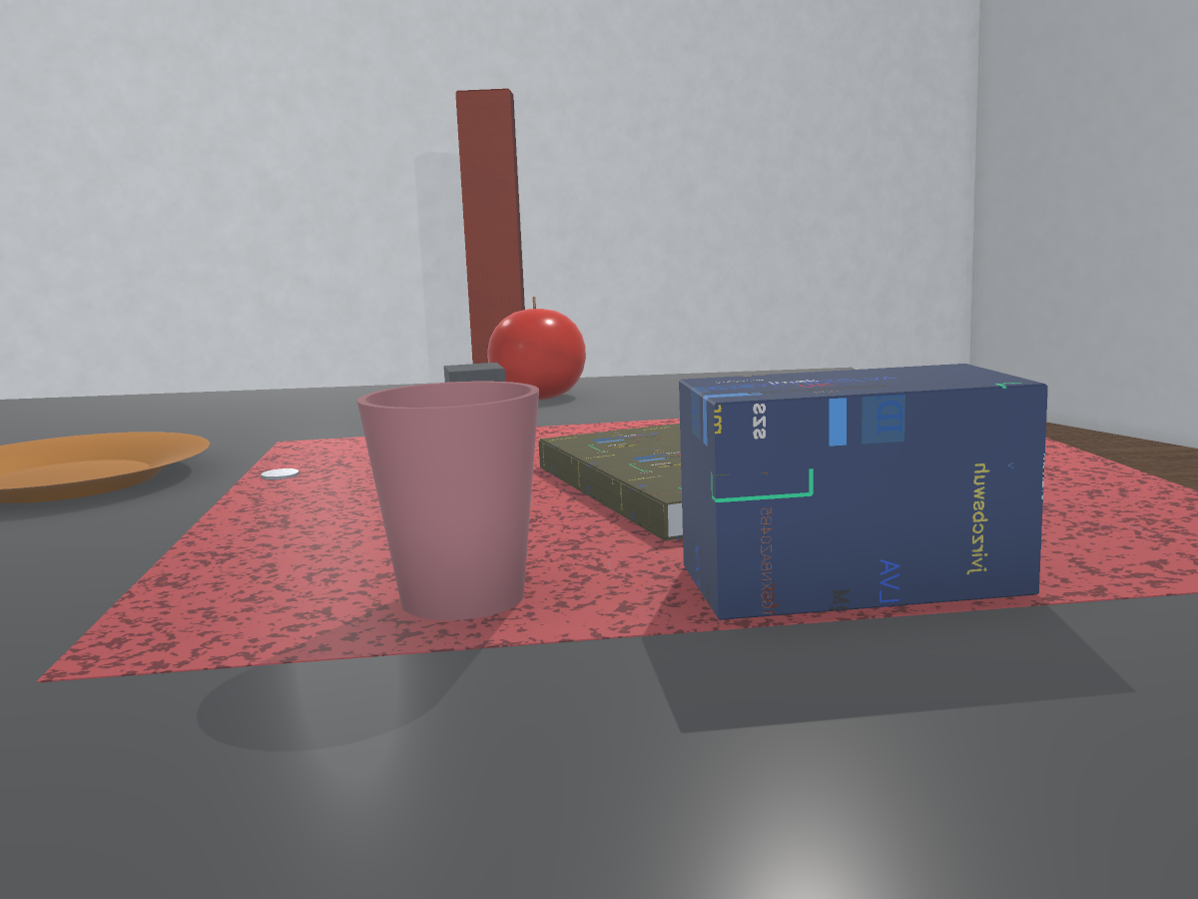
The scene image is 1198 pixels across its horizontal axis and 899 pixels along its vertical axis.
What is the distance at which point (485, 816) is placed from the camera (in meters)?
0.262

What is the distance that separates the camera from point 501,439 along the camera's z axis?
0.382m

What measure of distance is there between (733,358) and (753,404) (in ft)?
11.393

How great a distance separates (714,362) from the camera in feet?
12.378

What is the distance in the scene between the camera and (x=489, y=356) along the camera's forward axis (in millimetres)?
901

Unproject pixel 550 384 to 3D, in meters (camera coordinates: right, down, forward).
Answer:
(-0.040, -0.054, 0.888)

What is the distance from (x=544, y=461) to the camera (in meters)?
0.641

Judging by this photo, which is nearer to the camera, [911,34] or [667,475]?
[667,475]

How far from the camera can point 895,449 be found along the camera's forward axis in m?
0.380

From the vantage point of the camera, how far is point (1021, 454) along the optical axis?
385mm

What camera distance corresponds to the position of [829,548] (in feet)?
1.259

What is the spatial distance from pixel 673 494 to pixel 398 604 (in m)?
0.144

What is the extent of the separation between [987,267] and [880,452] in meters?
4.068

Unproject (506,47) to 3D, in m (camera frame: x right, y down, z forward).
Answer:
(-0.281, -1.224, 3.277)

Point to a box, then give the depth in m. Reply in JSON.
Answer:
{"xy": [862, 487], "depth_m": 0.381}

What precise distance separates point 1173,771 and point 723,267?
3.541 metres

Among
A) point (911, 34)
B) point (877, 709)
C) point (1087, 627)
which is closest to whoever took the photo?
point (877, 709)

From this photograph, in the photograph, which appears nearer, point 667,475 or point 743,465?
point 743,465
